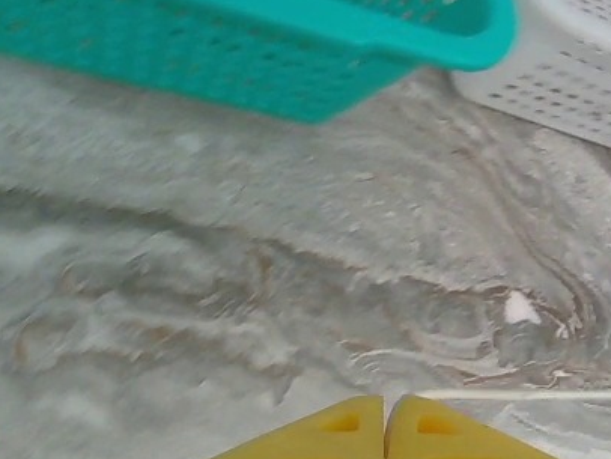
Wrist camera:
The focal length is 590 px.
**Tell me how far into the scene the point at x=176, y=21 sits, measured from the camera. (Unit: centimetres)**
19.3 cm

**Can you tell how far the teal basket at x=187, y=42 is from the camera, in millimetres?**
209 mm

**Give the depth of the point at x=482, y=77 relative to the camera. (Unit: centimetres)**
29.8 cm

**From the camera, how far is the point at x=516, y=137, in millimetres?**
342 mm

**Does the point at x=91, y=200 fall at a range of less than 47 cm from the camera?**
Yes

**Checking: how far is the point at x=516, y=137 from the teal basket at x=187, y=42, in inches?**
8.4 in

